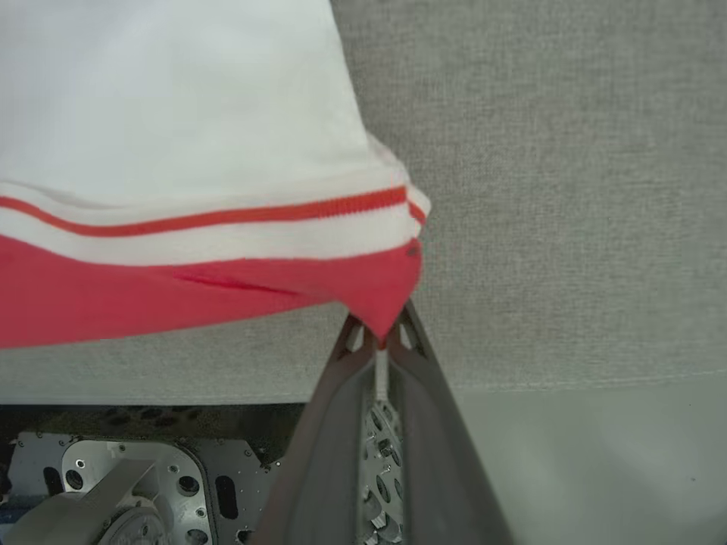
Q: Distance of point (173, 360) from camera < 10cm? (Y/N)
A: N
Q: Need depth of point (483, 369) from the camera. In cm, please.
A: Approximately 16.5cm
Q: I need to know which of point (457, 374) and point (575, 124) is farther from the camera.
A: Point (457, 374)
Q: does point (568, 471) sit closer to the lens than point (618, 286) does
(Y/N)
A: N
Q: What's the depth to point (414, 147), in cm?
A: Approximately 13.3cm
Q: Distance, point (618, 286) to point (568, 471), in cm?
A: Approximately 51.0cm
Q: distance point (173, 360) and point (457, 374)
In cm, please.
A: Approximately 12.8cm
